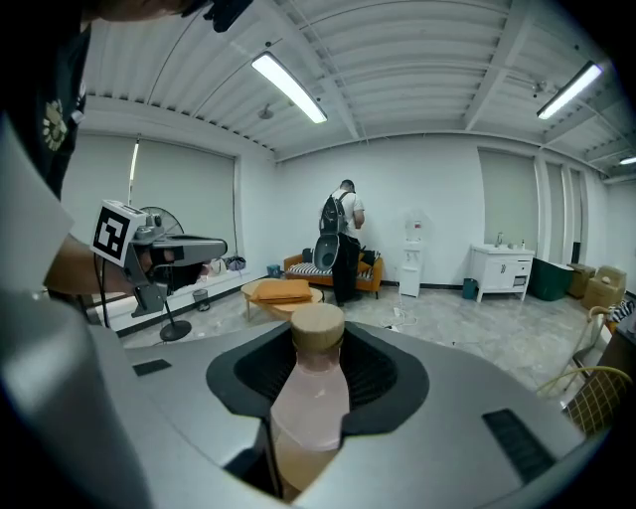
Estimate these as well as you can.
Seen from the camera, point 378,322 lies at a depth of 1.62 m.
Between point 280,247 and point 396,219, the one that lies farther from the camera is point 280,247.
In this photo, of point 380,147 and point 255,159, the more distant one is point 255,159.
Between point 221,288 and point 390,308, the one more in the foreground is point 390,308.
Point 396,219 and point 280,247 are 2.60 m apart.
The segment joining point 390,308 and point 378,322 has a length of 0.39 m.
